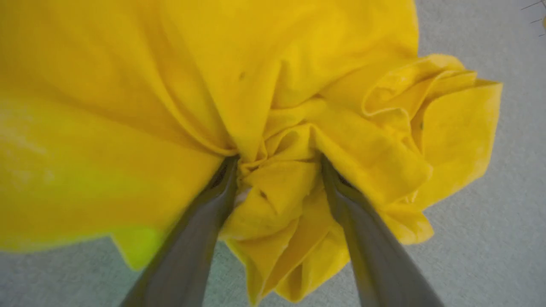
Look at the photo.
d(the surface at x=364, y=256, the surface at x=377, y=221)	1.4 cm
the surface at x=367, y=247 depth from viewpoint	6.6 cm
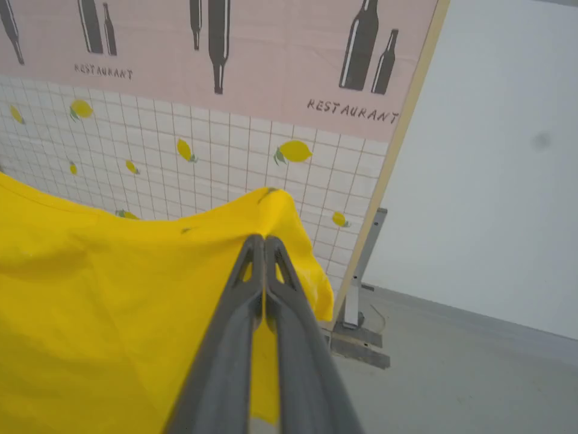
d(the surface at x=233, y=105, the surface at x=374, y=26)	30.3 cm
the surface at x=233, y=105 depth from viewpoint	64.1 cm
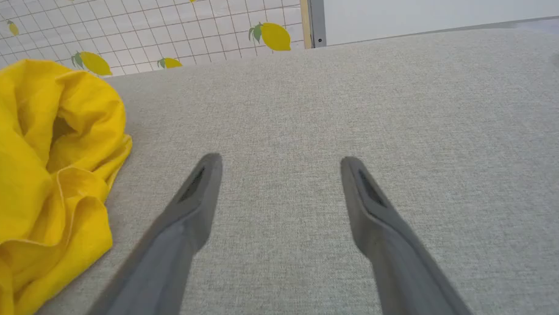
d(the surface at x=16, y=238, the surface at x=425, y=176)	23.3 cm
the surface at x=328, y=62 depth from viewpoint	33.8 cm
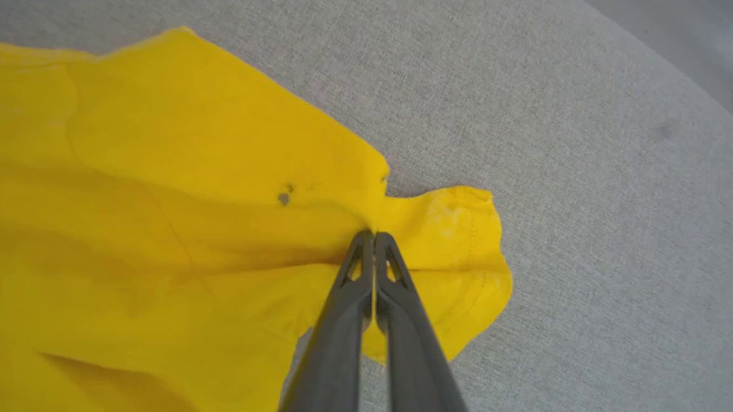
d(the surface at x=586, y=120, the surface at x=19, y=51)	28.0 cm
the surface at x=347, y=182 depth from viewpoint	13.1 cm
